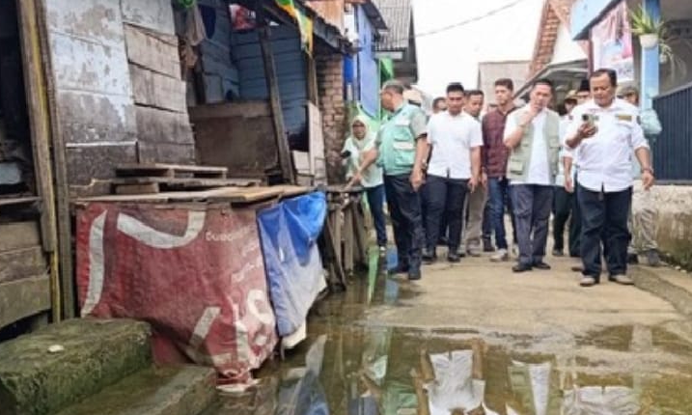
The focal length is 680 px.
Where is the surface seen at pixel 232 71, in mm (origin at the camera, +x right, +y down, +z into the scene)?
(-1611, -1918, 9586)

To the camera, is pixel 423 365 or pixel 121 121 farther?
pixel 121 121

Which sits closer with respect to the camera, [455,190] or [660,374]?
[660,374]

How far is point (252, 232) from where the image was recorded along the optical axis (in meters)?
3.85

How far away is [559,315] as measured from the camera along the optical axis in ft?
16.4

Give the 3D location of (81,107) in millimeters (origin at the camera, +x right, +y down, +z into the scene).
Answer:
(-1615, -610, 4122)

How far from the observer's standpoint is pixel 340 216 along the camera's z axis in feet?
20.8

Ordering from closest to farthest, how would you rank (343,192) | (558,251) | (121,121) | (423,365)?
(423,365) < (121,121) < (343,192) < (558,251)

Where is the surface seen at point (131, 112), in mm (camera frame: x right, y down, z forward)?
(-1530, -679, 4830)

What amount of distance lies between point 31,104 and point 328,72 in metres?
7.80

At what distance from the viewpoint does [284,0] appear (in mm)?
6328

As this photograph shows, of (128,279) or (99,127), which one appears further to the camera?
(99,127)

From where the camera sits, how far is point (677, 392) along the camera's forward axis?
3297 millimetres

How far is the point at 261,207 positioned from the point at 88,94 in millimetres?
1319

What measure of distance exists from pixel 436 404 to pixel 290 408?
0.68 m

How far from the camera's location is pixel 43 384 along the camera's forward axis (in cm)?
252

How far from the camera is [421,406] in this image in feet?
10.4

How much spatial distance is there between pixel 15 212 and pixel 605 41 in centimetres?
871

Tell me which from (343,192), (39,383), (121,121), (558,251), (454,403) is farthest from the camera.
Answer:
(558,251)

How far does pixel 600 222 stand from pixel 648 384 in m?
2.85

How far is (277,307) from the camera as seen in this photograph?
396 centimetres

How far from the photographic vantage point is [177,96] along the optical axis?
576cm

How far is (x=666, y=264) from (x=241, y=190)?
5.16 m
